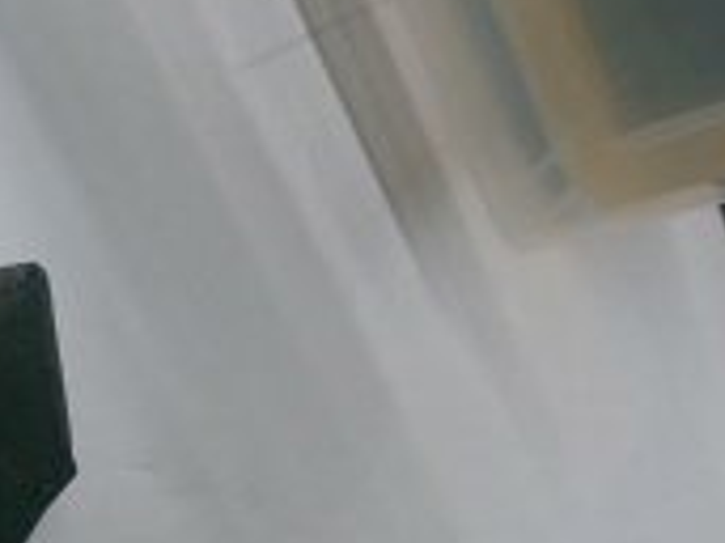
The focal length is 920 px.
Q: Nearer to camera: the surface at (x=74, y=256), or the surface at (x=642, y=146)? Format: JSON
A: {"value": "surface at (x=74, y=256)"}
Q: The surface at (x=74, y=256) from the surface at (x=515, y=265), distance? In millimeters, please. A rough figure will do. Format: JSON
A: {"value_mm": 128}
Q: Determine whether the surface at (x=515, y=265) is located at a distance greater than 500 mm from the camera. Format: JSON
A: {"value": false}
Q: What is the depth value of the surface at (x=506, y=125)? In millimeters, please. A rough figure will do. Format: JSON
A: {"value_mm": 240}
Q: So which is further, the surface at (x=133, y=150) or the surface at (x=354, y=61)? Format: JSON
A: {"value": "surface at (x=354, y=61)"}
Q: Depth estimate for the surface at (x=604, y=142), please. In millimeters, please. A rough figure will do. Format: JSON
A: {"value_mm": 227}
